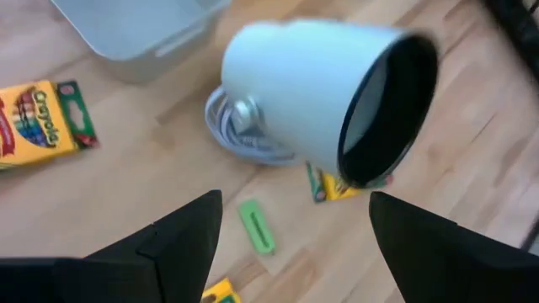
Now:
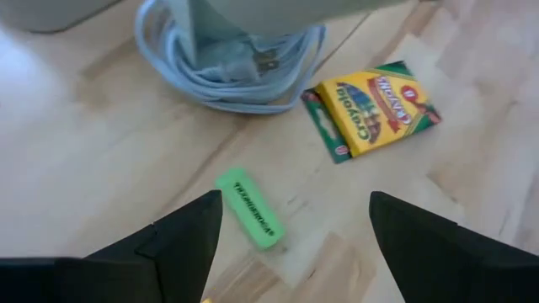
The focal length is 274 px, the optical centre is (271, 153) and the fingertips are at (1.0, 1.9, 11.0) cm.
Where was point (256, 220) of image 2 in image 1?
[259, 236]
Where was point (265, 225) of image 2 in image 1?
[264, 240]
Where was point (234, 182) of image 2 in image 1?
[250, 211]
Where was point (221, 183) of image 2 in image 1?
[241, 210]
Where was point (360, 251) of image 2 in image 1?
[317, 260]
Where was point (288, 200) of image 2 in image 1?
[280, 225]
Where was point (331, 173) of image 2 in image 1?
[311, 209]
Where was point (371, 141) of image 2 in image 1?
[341, 193]
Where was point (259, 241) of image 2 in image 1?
[259, 248]
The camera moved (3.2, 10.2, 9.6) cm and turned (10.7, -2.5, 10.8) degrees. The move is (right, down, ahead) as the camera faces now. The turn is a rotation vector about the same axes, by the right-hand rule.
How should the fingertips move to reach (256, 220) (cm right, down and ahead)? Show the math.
In image 1: (259, 236)
Lens distortion: small
Corrected for the turn = (259, 236) rotated by (-10.7, 2.5, -10.8) degrees = (293, 295)
Shift in y = 295 - 220 = 75 px
Pixels from centre = 295 - 153 = 142 px
Depth = (focal length × move down - pixels from centre × move ahead) / shift = (274 × 10.2 - 142 × 9.6) / 75 = (2794.8 - 1363.2) / 75 = 1431.6 / 75 = 19.1 cm
Right of the camera = (x - centre x) × depth / focal length = (256 - 271) × 19.1 / 274 = -1.0 cm
Down from the camera = (y - centre y) × depth / focal length = (220 - 153) × 19.1 / 274 = 4.7 cm
Offset = (right, down, depth) - fingertips = (-1.0, 4.7, 19.1) - (1.0, 1.9, 11.0) = (-2.0, 2.8, 8.1) cm
Between the fingers? no
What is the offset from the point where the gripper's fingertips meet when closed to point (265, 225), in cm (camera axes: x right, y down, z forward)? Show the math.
In image 1: (264, 240)
Lens distortion: small
Corrected for the turn = (264, 240) rotated by (-10.7, 2.5, -10.8) degrees = (299, 299)
Shift in y = 299 - 225 = 74 px
Pixels from centre = 299 - 153 = 146 px
Depth = (focal length × move down - pixels from centre × move ahead) / shift = (274 × 10.2 - 146 × 9.6) / 74 = (2794.8 - 1401.6) / 74 = 1393.2 / 74 = 18.8 cm
Right of the camera = (x - centre x) × depth / focal length = (265 - 271) × 18.8 / 274 = -0.4 cm
Down from the camera = (y - centre y) × depth / focal length = (225 - 153) × 18.8 / 274 = 4.9 cm
Offset = (right, down, depth) - fingertips = (-0.4, 4.9, 18.8) - (1.0, 1.9, 11.0) = (-1.4, 3.0, 7.8) cm
Between the fingers? no
